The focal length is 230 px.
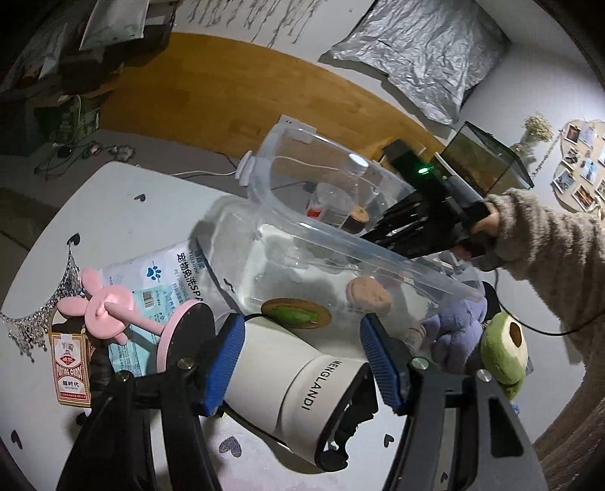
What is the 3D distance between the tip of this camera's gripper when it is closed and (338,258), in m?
0.111

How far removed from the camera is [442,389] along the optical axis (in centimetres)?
6.0

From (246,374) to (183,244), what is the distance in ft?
0.726

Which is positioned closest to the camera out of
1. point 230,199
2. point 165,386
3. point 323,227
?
point 165,386

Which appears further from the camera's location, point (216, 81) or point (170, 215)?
point (216, 81)

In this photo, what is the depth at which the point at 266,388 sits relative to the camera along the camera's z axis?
220mm

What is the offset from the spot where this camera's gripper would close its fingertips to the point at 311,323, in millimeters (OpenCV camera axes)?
(15, 58, 194)

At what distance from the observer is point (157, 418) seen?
0.187m

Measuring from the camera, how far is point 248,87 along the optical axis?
2.464 feet

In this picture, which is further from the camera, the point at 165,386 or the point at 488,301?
the point at 488,301

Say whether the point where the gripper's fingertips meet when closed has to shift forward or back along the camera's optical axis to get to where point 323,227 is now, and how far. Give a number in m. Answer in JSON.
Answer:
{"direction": "forward", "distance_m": 0.057}

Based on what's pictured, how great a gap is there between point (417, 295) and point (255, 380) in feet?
0.754

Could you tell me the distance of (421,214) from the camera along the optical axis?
250mm

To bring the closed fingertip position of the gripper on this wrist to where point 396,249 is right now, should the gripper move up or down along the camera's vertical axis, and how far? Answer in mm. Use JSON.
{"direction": "up", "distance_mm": 45}

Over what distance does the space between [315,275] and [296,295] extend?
0.143 ft

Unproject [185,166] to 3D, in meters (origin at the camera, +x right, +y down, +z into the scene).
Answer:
(-0.463, -0.371, 0.798)

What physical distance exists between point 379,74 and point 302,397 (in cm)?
109.3

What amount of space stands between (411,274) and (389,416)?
0.902ft

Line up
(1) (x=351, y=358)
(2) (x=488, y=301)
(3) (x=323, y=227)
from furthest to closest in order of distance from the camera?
(2) (x=488, y=301) → (1) (x=351, y=358) → (3) (x=323, y=227)

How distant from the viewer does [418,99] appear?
75.6 cm

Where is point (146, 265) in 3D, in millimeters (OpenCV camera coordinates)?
(-223, 10, 281)

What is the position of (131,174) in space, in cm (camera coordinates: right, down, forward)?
(-38.0, -19.1, 39.5)

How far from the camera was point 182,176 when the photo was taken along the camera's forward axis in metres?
0.748

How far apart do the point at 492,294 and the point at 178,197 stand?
2.991 feet

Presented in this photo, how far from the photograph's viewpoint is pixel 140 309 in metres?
0.226

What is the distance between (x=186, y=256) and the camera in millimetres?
326

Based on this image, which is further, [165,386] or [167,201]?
[167,201]
